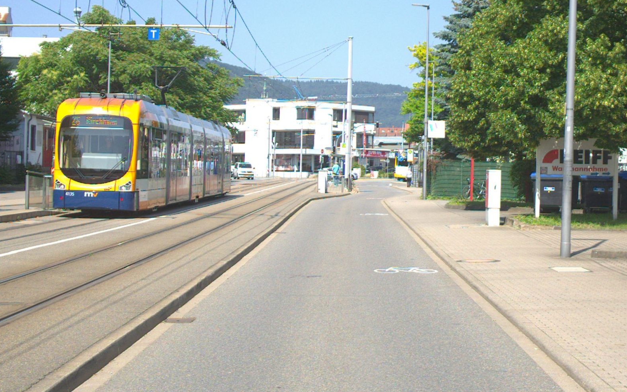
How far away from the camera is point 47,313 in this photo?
12.7 m

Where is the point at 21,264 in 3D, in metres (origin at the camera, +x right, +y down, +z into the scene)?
(-3.93, 0.91, 18.42)

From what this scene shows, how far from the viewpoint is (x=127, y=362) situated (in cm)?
1067

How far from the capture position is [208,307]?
15109 mm

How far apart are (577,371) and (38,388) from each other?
13.0 ft

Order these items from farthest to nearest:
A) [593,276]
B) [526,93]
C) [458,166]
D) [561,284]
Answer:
[458,166] → [526,93] → [593,276] → [561,284]

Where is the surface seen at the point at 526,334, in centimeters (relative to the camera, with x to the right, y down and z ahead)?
(196, 126, 1250)

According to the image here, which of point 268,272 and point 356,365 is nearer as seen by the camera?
point 356,365

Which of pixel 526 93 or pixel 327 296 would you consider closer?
pixel 327 296

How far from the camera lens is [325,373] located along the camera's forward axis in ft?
33.0

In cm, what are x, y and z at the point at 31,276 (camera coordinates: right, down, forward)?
(-350, 99, 1698)

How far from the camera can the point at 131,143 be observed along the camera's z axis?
125ft

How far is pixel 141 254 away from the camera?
21.2 metres

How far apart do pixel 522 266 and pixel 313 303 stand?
6.30 metres

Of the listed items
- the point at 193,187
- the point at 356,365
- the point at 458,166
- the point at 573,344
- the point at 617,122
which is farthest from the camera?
the point at 458,166

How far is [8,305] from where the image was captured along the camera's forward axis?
13.4 metres

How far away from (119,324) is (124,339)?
0.96 metres

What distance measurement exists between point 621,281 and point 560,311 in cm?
409

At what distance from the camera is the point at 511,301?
597 inches

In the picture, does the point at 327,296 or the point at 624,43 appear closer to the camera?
the point at 327,296

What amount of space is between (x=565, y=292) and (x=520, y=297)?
0.85 meters

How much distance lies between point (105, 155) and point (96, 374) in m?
27.6

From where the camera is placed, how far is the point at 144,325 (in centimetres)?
1223
